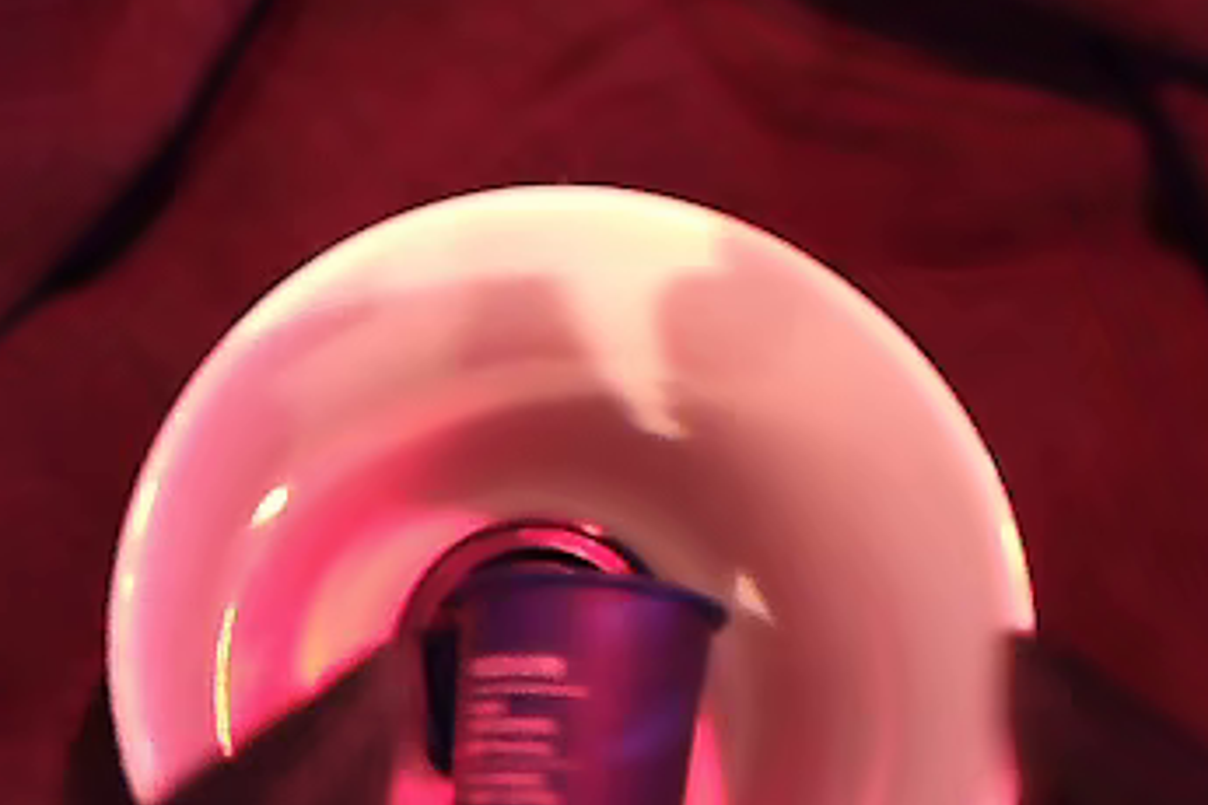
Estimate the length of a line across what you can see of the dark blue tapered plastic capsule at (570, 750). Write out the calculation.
Physical span: about 2.7 cm
Edge pixels: (452, 738), (689, 763)
Apparent span = sqrt((689 - 452)^2 + (763 - 738)^2) = 238 px
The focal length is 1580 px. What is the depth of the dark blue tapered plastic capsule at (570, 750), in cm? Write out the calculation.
Depth = focal length * physical span / apparent span = 1580 * 2.7 / 238 = 17.9 cm
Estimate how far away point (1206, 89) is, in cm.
24.2
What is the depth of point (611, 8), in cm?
24.2
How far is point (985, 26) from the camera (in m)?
0.254
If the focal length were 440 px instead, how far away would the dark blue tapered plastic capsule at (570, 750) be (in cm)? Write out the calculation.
Depth = focal length * physical span / apparent span = 440 * 2.7 / 238 = 5.0 cm
